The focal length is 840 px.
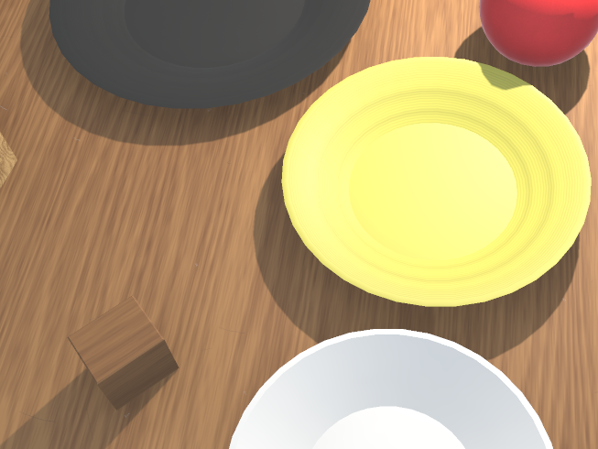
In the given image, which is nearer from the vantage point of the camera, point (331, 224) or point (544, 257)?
point (544, 257)

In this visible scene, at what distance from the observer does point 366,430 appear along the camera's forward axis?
0.397 meters

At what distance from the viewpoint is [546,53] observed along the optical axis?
479 mm

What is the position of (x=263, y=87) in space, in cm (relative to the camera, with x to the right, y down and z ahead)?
(-2.1, -8.2, 50.1)

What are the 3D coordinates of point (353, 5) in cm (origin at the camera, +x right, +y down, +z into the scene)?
(3.5, -13.9, 53.2)

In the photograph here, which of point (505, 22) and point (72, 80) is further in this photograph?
point (72, 80)

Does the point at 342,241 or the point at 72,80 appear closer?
the point at 342,241

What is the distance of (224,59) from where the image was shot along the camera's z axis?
1.750 feet

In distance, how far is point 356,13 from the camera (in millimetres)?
527

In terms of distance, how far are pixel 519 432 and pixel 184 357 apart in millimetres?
169

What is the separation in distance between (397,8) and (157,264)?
23.5 centimetres

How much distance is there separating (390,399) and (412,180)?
0.130m

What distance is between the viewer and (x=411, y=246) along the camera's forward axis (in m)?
0.449

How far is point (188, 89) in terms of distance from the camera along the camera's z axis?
1.673ft

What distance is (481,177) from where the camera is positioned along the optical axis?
46.9 centimetres

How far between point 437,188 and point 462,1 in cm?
15.4

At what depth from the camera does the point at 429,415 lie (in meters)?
0.398
